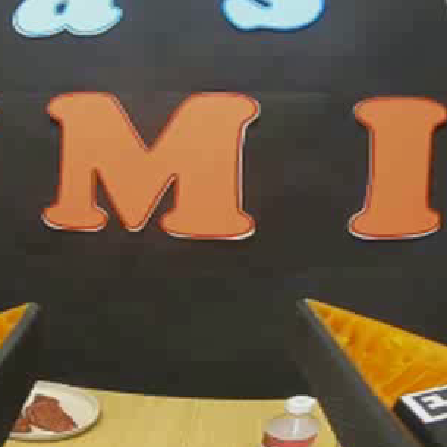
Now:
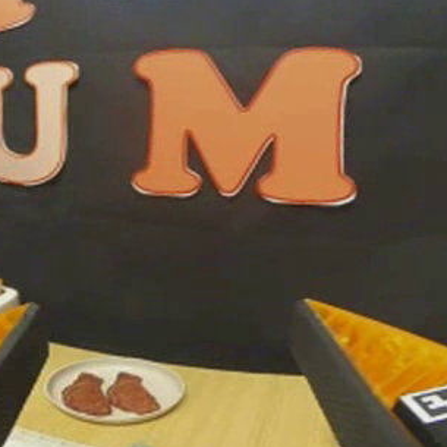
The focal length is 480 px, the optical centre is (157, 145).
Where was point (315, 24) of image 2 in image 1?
[220, 69]
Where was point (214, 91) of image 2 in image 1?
[121, 132]
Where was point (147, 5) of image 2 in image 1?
[64, 47]
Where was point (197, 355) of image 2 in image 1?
[105, 380]
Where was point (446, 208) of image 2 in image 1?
[343, 242]
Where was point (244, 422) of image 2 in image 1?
[160, 441]
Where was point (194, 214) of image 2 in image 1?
[100, 247]
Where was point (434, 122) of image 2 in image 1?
[329, 161]
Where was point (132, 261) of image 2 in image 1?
[42, 291]
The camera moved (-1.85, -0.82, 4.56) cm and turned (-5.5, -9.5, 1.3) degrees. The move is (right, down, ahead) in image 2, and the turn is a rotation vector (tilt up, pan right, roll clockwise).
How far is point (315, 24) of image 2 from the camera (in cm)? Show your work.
In image 1: (220, 69)
Lens distortion: too large to triangulate
Depth ≈ 70.7 cm
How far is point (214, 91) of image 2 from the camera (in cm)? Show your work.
In image 1: (121, 132)
Lens distortion: too large to triangulate
Depth ≈ 76.9 cm
